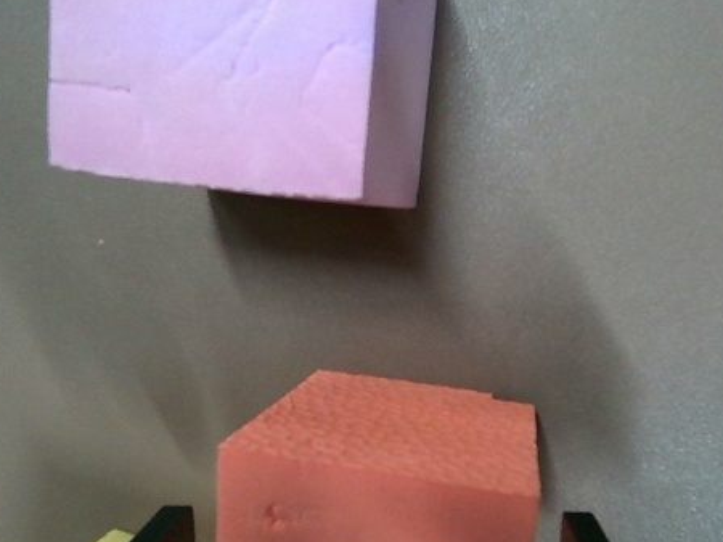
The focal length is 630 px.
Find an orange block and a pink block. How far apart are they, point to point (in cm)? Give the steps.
Orange block: at (378, 497), depth ≈ 11.1 cm
Pink block: at (236, 52), depth ≈ 10.4 cm
Difference in the image plane ≈ 8.0 cm
Depth difference = 11.1 - 10.4 = 0.7 cm
Total distance = √(difference in the image plane² + depth difference²) = √(8.0² + 0.7²) = 8.0 cm
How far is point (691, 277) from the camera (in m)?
0.154
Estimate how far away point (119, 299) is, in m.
0.180
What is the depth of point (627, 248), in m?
0.155
